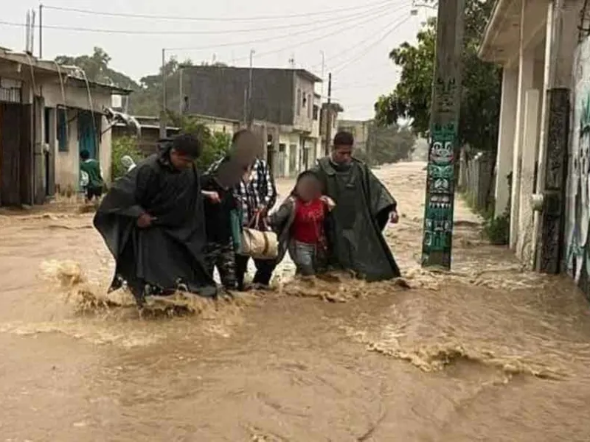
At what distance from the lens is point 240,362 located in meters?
6.60

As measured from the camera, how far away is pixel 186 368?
6.36 metres

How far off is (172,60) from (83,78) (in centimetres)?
4060

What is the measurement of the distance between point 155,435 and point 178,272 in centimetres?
315

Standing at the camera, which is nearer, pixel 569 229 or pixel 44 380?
pixel 44 380

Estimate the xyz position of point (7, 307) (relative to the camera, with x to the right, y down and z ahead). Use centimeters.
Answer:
(-256, 77, 866)

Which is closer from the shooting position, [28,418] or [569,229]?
[28,418]

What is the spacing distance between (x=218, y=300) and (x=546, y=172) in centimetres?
472

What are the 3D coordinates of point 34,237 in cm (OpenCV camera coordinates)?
(-399, 25, 1487)

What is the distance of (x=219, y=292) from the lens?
27.8 ft

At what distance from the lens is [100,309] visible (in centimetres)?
809

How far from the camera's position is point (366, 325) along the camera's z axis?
8.02m

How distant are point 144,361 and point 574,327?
378cm

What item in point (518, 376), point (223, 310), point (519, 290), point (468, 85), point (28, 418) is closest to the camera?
point (28, 418)

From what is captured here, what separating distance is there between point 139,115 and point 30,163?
4169 cm

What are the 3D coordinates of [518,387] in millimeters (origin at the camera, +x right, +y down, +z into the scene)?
(1410, 1052, 6238)

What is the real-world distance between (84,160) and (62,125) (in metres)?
3.32

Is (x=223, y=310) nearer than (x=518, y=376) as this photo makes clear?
No

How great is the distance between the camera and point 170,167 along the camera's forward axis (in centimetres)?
798

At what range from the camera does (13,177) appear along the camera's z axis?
22435 millimetres

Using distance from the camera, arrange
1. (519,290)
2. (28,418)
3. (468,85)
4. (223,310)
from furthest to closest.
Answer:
(468,85) → (519,290) → (223,310) → (28,418)

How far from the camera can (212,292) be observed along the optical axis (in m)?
8.27

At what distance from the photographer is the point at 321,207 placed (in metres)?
9.40
